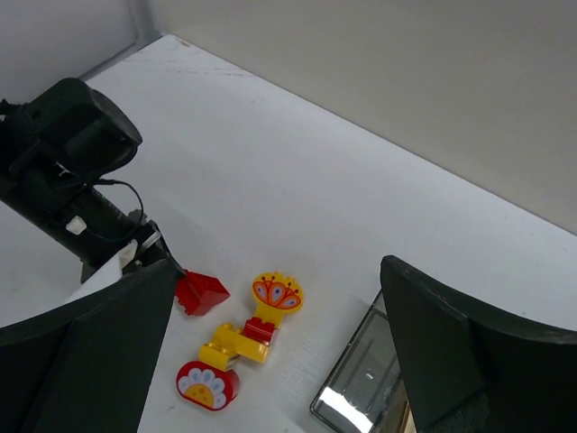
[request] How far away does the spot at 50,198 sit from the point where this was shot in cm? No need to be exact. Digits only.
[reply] 28
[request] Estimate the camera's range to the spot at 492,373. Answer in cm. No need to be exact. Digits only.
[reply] 7
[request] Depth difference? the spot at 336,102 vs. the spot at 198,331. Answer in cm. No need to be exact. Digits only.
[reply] 19
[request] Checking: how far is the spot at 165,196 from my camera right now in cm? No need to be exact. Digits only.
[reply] 53
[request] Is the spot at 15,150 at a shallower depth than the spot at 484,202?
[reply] Yes.
